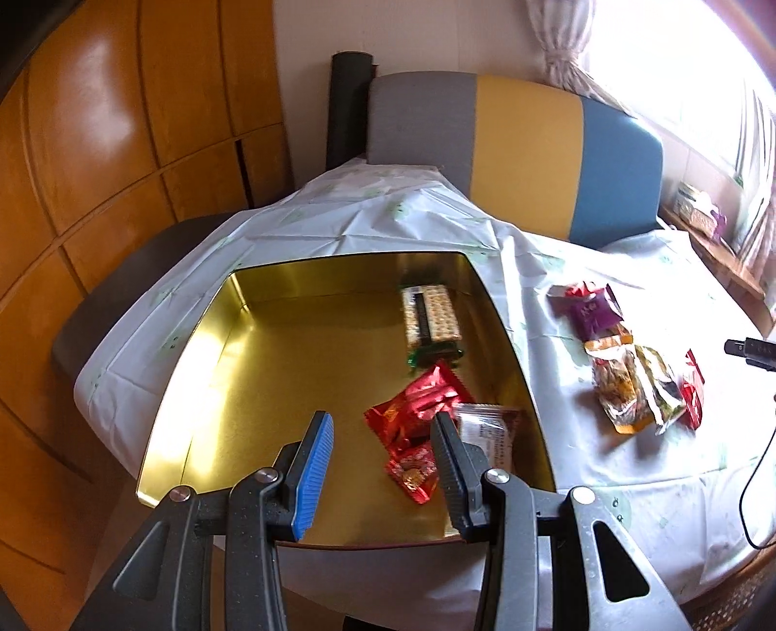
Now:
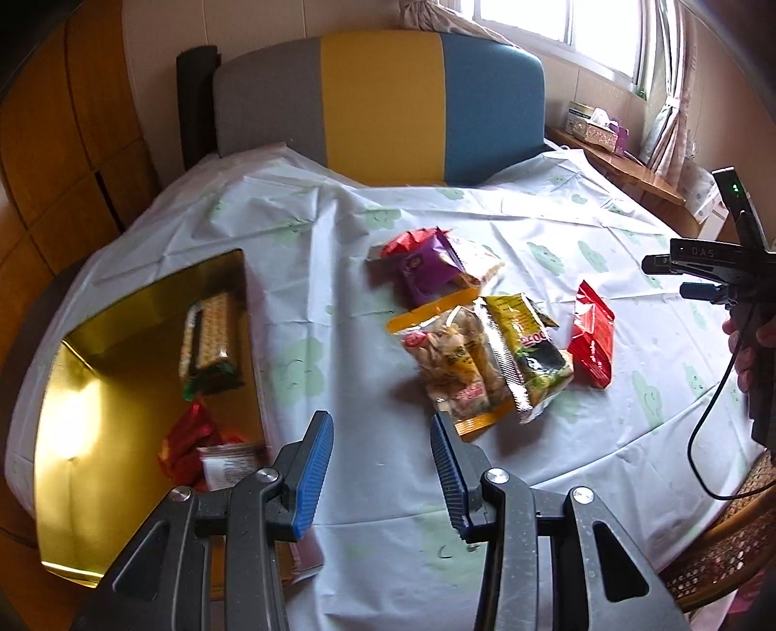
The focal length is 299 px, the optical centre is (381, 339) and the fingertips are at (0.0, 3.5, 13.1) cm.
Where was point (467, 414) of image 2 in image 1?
[623, 421]
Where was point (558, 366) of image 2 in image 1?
[679, 399]
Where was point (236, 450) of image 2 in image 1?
[489, 411]
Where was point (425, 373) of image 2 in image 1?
[600, 387]
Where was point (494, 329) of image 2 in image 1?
[641, 367]
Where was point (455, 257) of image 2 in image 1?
[618, 310]
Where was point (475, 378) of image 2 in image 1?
[632, 396]
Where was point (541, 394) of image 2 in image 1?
[668, 416]
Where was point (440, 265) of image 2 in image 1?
[610, 312]
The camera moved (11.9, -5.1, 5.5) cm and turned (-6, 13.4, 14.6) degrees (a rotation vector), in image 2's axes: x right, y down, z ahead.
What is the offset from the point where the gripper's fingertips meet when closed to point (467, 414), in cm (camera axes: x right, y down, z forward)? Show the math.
Same point in image 1: (623, 421)
Lens distortion: large, but it has little effect on this depth
Corrected for the turn = (623, 421) rotated by (6, -13.4, -14.6) degrees = (529, 334)
Disparity in y = 334 - 414 = -80 px
Pixels from centre = 334 - 339 = -5 px
Depth = (focal length × move down - pixels from centre × move ahead) / disparity = (299 × (-5.1) - (-5) × 5.5) / (-80) = (-1524.9 - (-27.5)) / (-80) = -1497.4 / (-80) = 18.7 cm
Right of the camera ≈ 5.7 cm
Down from the camera ≈ 4.9 cm
From the fingertips = (right, down, depth) - fingertips = (5.7, 4.9, 18.7) - (0.0, 3.5, 13.1) = (5.7, 1.4, 5.6) cm
Between the fingers? no
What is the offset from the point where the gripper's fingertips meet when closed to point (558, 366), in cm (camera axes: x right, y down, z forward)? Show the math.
Same point in image 1: (679, 399)
Lens distortion: too large to triangulate
Estimated depth ≈ 18.2 cm
Right of the camera ≈ 12.5 cm
Down from the camera ≈ 1.9 cm
From the fingertips = (right, down, depth) - fingertips = (12.5, 1.9, 18.2) - (0.0, 3.5, 13.1) = (12.5, -1.6, 5.1) cm
Between the fingers? no
